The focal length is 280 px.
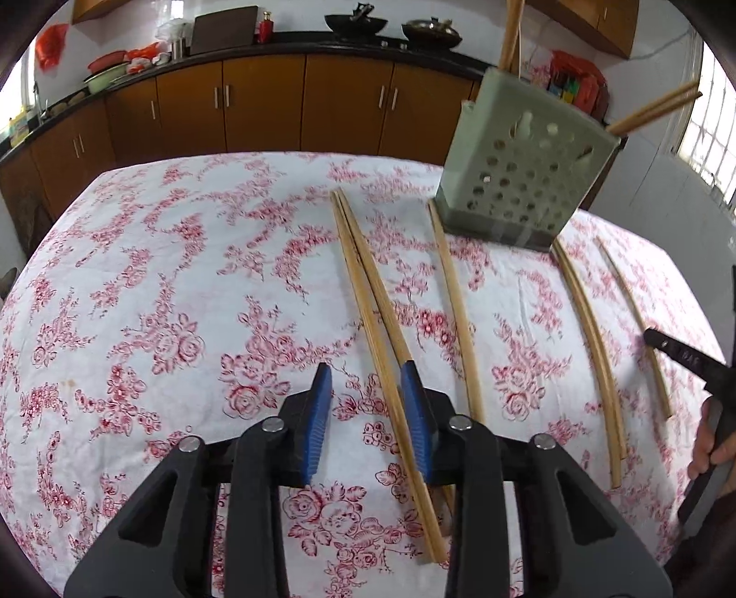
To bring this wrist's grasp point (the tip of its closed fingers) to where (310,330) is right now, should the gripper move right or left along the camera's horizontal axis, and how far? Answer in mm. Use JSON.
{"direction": "left", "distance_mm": 30}

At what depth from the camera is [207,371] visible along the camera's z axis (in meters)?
0.12

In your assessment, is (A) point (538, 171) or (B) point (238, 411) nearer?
(B) point (238, 411)

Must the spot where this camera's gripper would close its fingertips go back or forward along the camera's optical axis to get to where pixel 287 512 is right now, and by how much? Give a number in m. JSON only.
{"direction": "back", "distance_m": 0.039}

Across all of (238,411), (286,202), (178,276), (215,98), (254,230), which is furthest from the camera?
(215,98)

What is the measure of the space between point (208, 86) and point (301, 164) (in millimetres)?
1185

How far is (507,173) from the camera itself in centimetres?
18.0

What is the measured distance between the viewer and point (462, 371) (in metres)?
0.15

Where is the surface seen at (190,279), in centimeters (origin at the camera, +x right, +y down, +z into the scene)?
(-11.5, -1.3, 15.9)

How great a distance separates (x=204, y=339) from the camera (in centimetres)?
13.5

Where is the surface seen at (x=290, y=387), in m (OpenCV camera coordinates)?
(-0.037, 0.042, 0.129)

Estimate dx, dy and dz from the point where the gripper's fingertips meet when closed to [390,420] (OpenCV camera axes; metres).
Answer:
(0.011, 0.023, -0.004)

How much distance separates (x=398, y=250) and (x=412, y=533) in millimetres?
178

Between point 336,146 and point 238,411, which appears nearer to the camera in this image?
point 238,411

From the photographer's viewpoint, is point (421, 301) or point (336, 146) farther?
point (336, 146)

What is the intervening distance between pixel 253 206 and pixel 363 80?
112.9cm

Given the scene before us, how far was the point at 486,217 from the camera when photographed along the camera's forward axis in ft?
0.71

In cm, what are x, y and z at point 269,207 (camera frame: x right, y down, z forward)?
(-7.9, -7.5, 21.4)

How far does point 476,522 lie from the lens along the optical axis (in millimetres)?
41

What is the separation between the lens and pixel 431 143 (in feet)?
3.95

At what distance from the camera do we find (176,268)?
0.16 meters

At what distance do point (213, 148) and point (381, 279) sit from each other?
55.13 inches

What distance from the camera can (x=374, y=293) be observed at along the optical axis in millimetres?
172

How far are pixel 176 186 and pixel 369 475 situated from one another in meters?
0.30

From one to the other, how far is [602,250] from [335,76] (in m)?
1.17

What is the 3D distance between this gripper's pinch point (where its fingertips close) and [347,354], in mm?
19

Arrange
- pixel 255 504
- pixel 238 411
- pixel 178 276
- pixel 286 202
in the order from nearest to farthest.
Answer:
pixel 255 504, pixel 238 411, pixel 178 276, pixel 286 202
